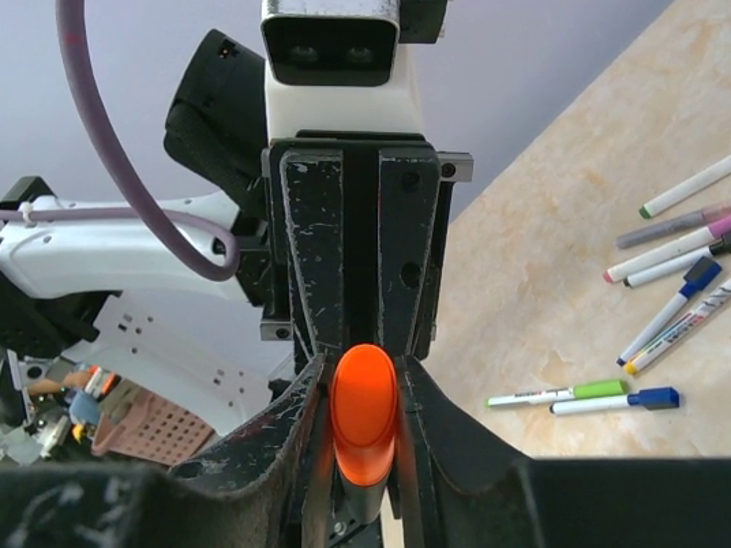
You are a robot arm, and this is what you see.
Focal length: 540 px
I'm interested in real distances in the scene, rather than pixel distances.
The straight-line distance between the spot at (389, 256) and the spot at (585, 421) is 31 centimeters.
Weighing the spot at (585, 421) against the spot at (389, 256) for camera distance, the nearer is the spot at (389, 256).
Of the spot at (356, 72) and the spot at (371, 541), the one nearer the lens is the spot at (356, 72).
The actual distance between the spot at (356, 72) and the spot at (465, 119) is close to 59 centimeters.
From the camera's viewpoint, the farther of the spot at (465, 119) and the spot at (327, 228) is the spot at (465, 119).
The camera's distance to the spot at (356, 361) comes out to 13 centimeters.
